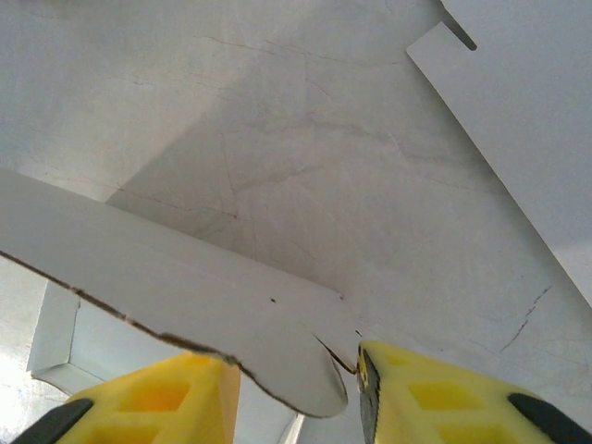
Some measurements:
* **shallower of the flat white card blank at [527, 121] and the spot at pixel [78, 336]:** The flat white card blank at [527, 121].
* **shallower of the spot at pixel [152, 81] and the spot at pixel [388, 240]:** The spot at pixel [388, 240].
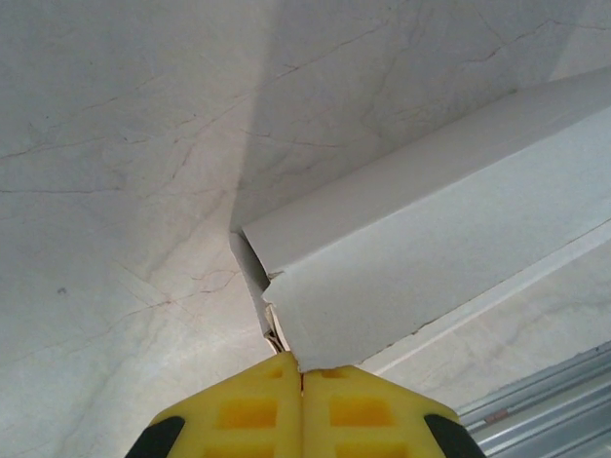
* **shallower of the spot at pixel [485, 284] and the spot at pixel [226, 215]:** The spot at pixel [485, 284].
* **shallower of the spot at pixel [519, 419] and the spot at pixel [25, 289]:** The spot at pixel [25, 289].
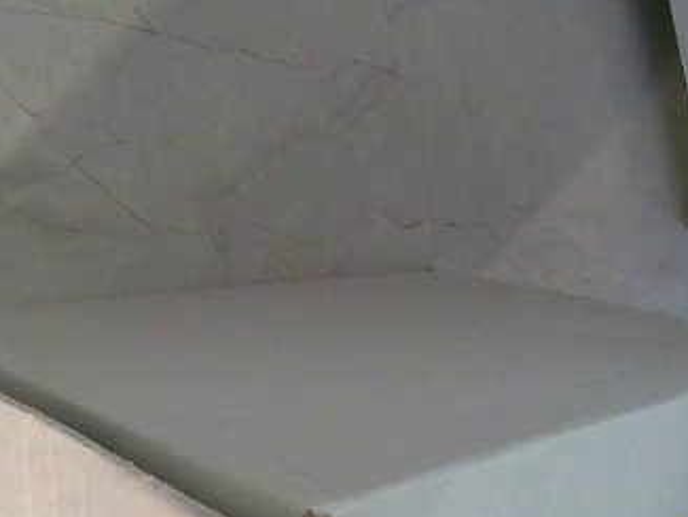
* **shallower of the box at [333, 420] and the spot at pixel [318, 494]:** The spot at pixel [318, 494].
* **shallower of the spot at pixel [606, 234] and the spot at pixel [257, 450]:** The spot at pixel [257, 450].
